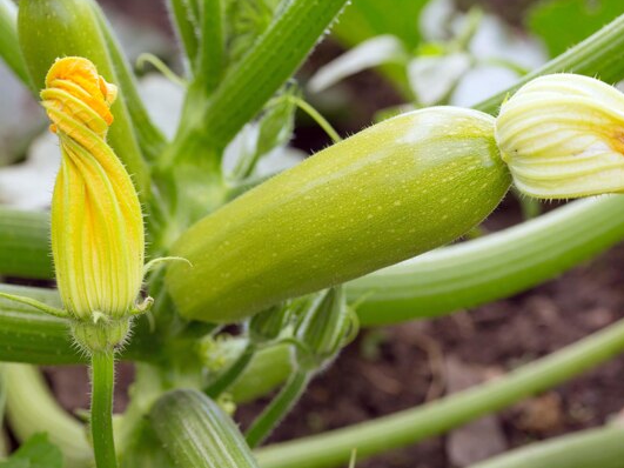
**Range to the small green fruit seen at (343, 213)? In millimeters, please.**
~627 mm

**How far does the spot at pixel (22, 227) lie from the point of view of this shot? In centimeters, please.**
~77.6 cm

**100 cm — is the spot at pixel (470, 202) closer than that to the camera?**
yes

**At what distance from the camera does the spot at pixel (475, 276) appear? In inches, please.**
~34.0 in

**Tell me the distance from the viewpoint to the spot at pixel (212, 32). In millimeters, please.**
~770 mm

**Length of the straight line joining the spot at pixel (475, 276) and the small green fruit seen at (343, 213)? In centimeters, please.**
~24.8 cm

